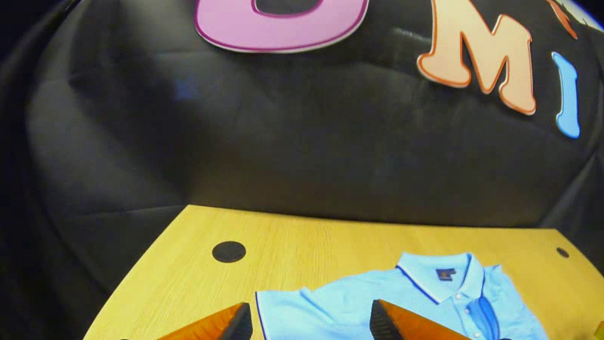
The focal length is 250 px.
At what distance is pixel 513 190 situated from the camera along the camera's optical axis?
16.36 inches

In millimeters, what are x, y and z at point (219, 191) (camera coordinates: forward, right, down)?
(446, -159, 43)

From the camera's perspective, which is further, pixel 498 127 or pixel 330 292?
pixel 498 127

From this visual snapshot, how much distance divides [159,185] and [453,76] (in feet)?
1.950

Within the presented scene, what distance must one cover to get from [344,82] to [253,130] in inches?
6.72

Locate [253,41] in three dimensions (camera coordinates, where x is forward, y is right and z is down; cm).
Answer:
(32.5, -7.7, -23.1)

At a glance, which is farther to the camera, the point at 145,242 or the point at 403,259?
the point at 145,242

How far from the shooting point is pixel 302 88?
0.362 meters

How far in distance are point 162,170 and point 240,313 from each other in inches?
15.72

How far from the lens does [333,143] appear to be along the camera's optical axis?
0.400 m

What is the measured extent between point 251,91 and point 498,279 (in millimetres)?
526

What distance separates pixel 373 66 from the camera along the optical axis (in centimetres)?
34.2

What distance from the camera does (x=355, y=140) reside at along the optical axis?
395 mm

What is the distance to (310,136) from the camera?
15.60 inches

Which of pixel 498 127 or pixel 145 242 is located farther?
pixel 145 242

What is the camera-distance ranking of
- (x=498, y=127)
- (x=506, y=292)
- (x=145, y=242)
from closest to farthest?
(x=506, y=292) → (x=498, y=127) → (x=145, y=242)

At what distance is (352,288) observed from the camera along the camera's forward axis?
0.914 ft

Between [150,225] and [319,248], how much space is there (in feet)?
1.169

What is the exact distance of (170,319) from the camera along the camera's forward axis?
0.196m

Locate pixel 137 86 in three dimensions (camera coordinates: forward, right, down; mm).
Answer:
(350, -301, -188)

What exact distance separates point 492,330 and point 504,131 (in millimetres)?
417

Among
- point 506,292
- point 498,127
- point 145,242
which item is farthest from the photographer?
point 145,242

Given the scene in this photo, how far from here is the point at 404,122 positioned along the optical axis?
378mm
